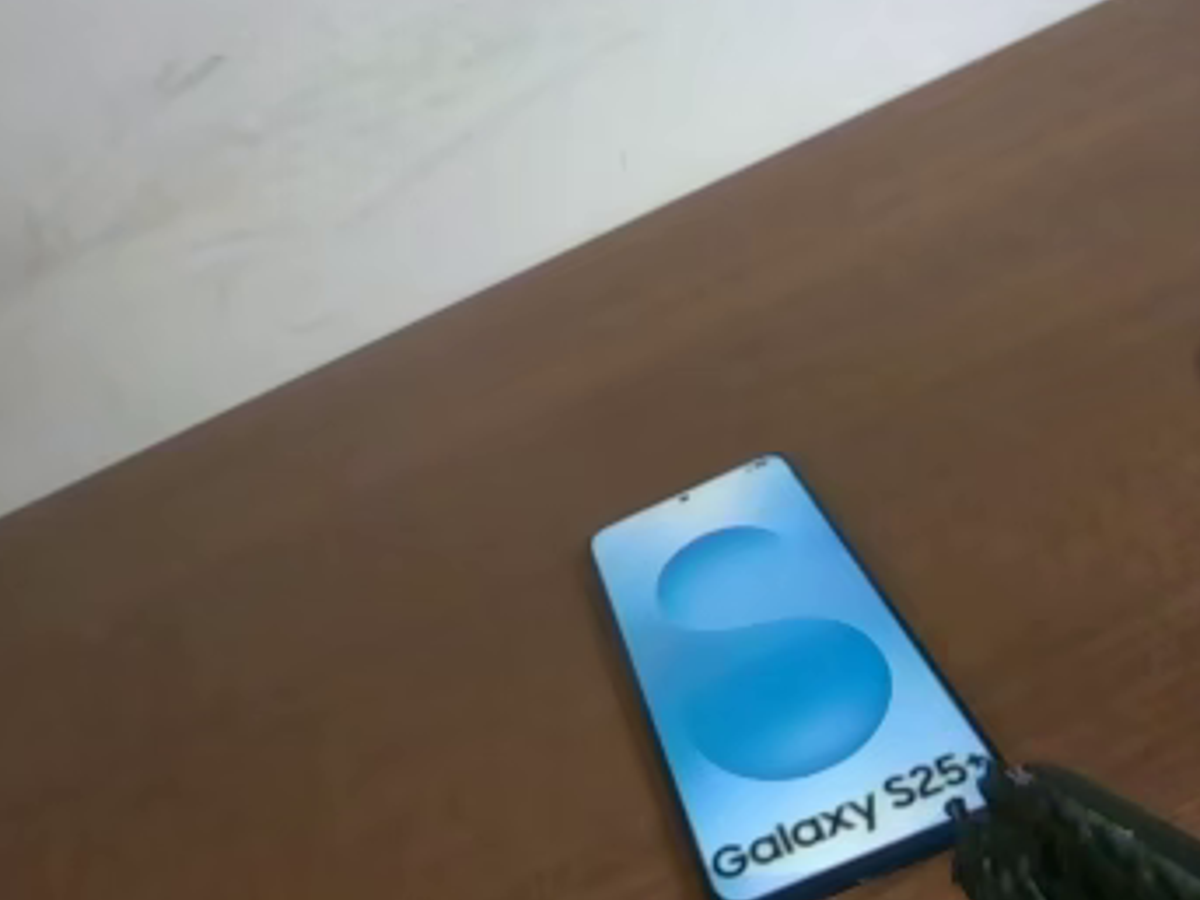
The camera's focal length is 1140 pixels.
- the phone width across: 0.075m
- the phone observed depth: 0.293m
